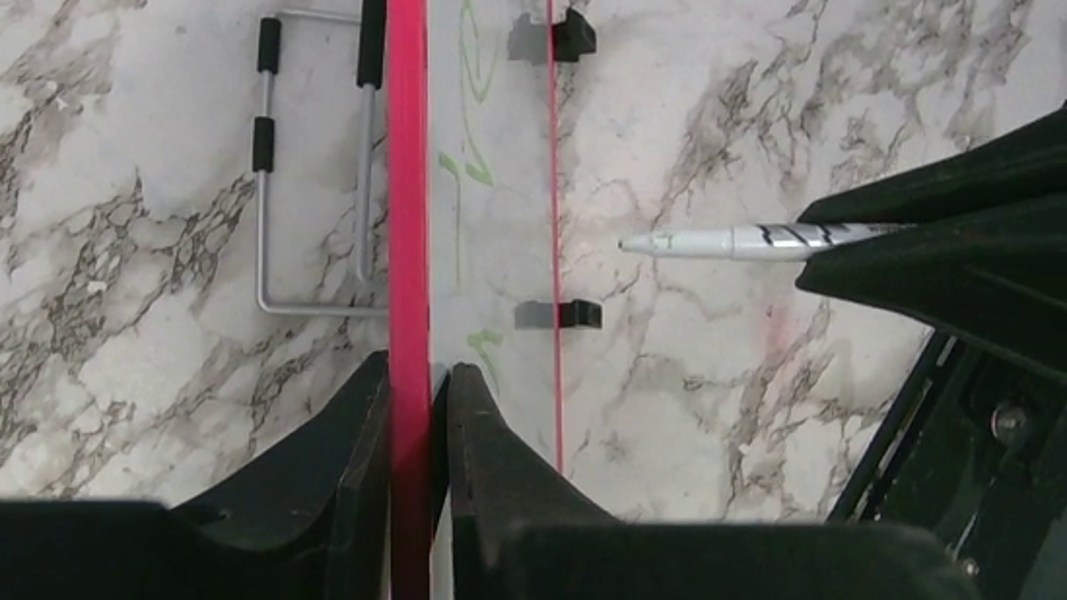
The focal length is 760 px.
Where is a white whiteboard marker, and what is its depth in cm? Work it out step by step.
Pixel: (797, 239)
Opposite edges: (619, 242), (846, 242)
Span in the image = 846 − 619 = 227 px
Real span ≈ 5.8 cm
Distance = focal length × real span ÷ span in the image = 760 × 5.8 ÷ 227 = 19.4 cm
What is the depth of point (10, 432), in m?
0.33
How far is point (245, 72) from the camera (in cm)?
37.4
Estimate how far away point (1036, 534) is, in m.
0.50
